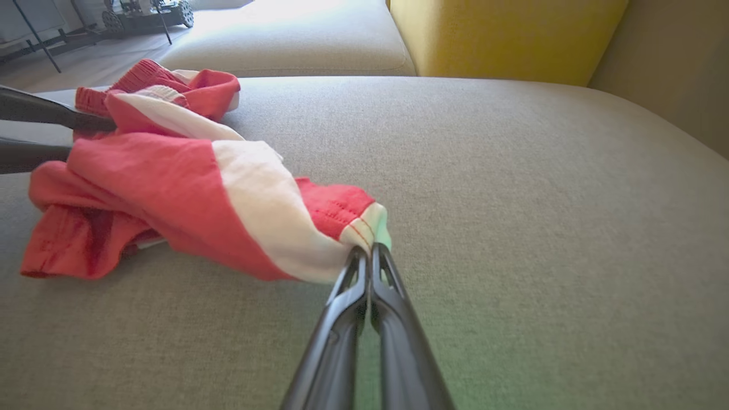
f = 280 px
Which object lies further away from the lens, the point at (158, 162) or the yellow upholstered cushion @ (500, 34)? That's the yellow upholstered cushion @ (500, 34).
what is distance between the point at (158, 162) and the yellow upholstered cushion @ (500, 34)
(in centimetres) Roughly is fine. They're about 57 cm apart.
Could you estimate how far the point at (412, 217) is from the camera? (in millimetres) I'd estimate 181 mm.
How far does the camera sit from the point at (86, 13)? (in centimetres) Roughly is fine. It's 214 cm away.
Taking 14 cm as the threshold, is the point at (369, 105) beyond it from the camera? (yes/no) yes
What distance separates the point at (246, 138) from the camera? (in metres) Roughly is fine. It's about 0.24 m away.
